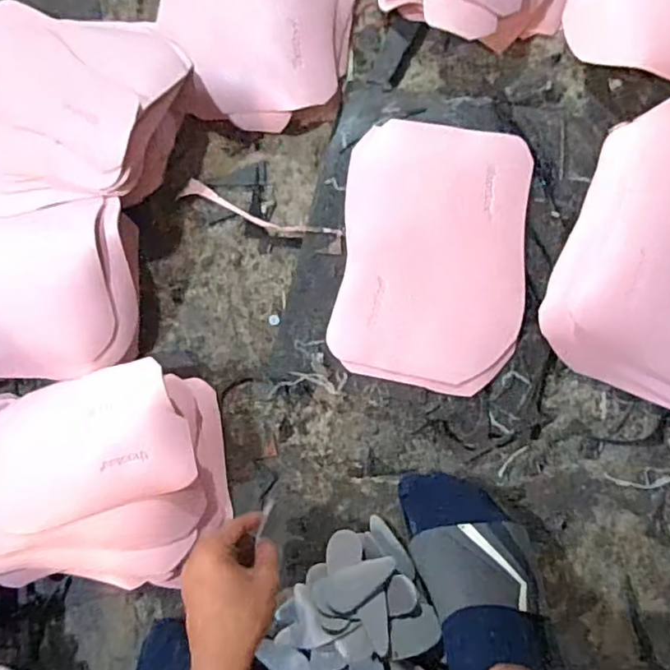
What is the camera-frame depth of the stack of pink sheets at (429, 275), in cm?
55.9
